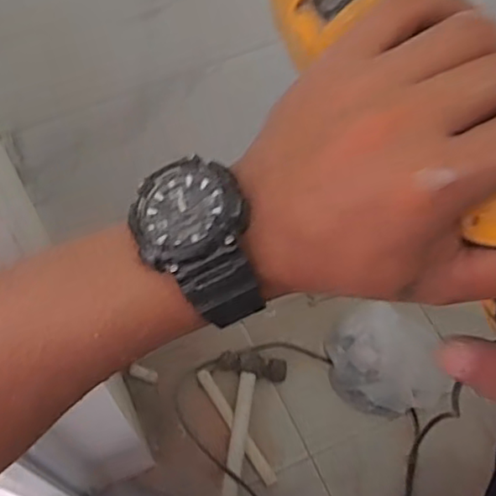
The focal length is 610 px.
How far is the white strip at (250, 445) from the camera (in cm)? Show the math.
Edge pixels: (199, 371), (273, 484)
Actual size ~ 21.9 cm
Apparent size = sqrt((273 - 199)**2 + (484 - 371)**2) = 135 px
Distance from the camera = focal length * actual size / apparent size = 610 * 21.9 / 135 = 99.0 cm
